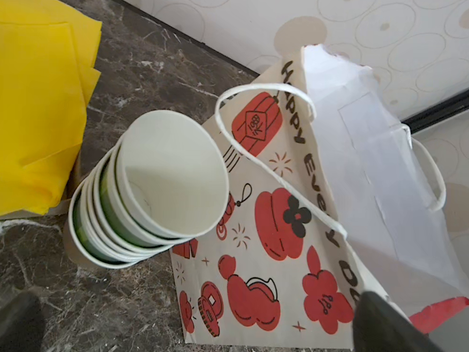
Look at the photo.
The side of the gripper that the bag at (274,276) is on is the right.
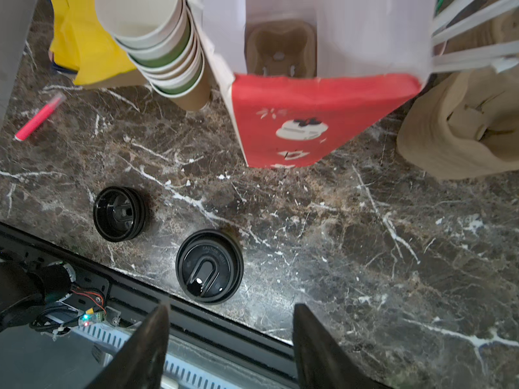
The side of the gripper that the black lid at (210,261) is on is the left.
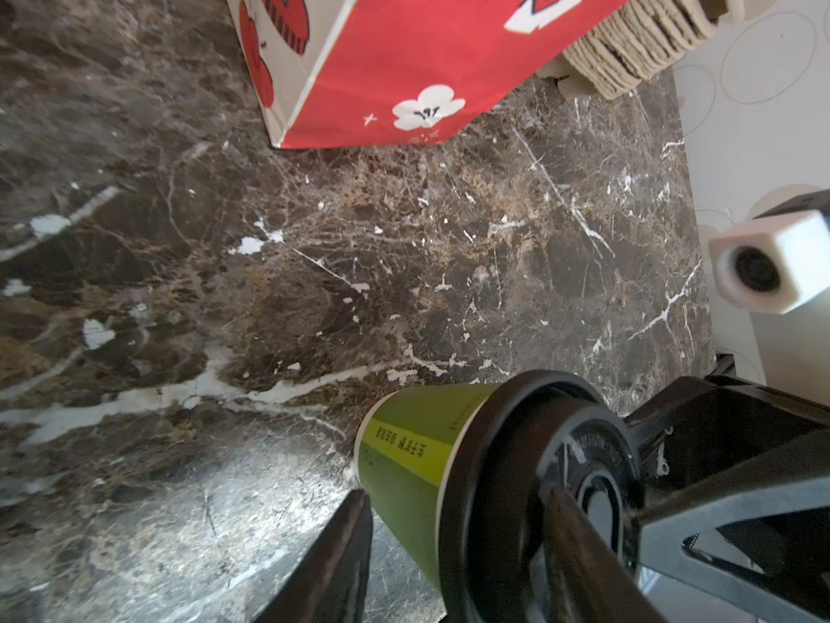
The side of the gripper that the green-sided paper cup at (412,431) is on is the left.
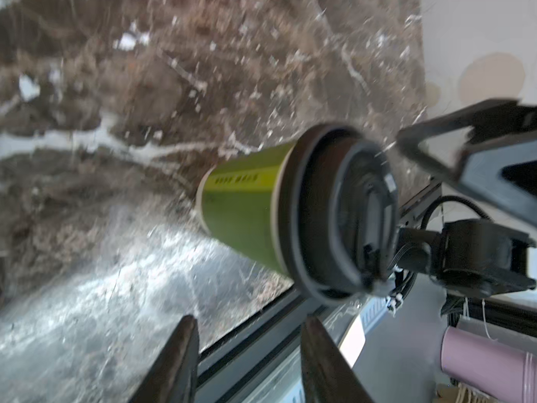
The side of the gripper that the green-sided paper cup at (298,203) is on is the right.
